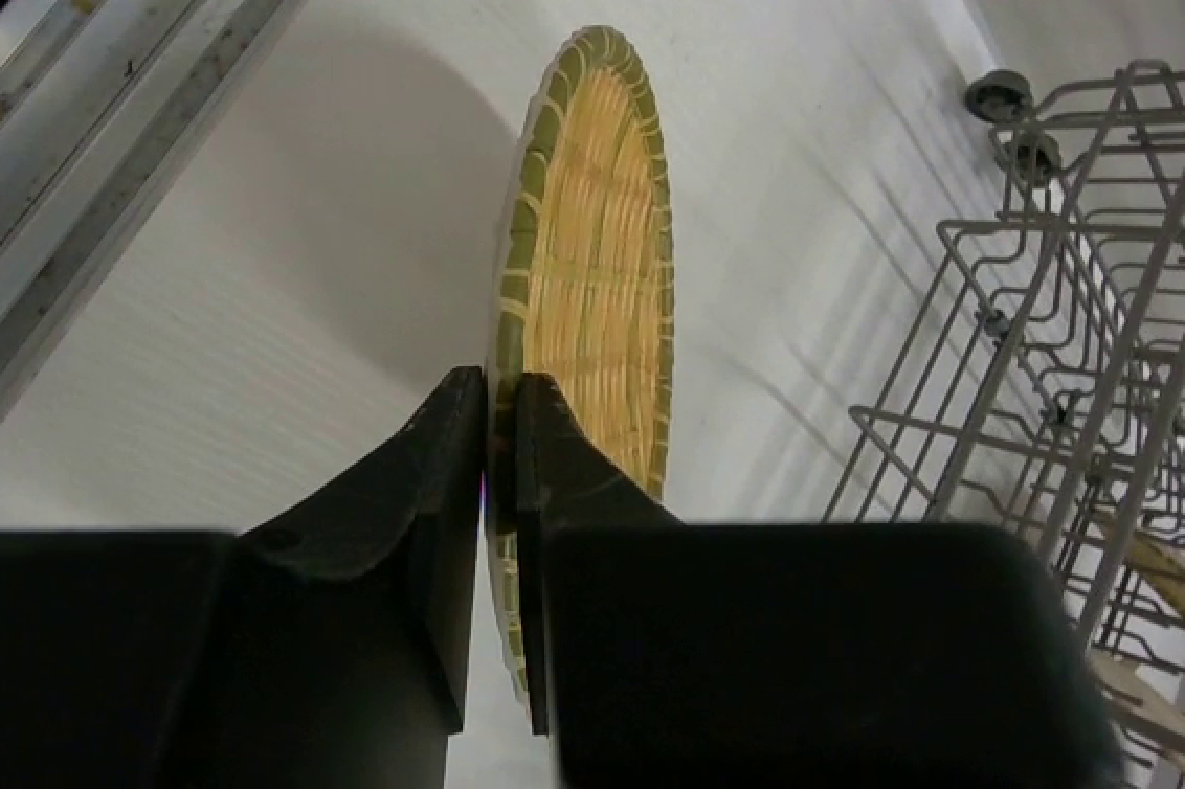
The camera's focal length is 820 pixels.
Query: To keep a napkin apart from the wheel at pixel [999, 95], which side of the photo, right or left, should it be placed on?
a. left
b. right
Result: a
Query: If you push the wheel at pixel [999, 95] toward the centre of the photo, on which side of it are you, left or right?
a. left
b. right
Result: b
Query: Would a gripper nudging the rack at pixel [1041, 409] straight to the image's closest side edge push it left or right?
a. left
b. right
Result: b
